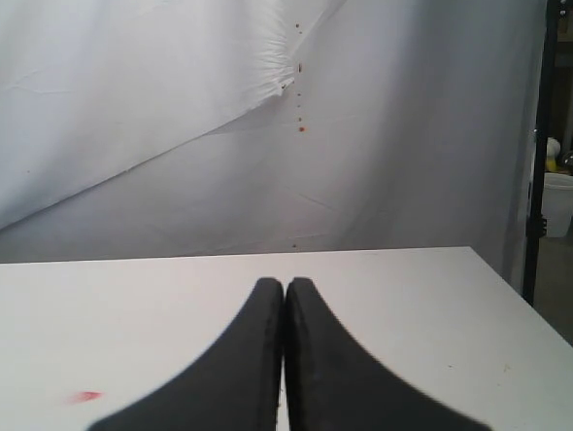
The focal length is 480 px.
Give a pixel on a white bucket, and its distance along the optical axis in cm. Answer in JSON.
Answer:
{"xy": [560, 204], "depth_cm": 244.7}

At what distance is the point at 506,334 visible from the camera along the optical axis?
0.521m

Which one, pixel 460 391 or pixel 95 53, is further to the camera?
pixel 95 53

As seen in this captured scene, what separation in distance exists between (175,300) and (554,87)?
803 millimetres

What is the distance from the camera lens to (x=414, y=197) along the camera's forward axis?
100.6cm

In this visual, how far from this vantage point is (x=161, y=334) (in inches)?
20.58

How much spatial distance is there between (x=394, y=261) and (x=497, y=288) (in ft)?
0.447

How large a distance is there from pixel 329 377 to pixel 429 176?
0.969m

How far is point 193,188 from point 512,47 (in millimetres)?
667

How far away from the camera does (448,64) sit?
3.007ft

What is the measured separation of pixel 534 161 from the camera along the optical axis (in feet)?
3.116

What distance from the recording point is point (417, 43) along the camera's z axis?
89.9 cm

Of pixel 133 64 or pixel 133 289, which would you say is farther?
pixel 133 64

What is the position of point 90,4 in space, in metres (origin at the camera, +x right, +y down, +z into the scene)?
(-0.341, -0.367, 0.826)

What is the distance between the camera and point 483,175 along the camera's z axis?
0.997 meters

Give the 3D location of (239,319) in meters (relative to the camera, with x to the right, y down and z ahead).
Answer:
(-0.009, 0.020, 0.093)

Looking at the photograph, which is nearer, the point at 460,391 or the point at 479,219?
the point at 460,391

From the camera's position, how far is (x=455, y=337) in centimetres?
51.6
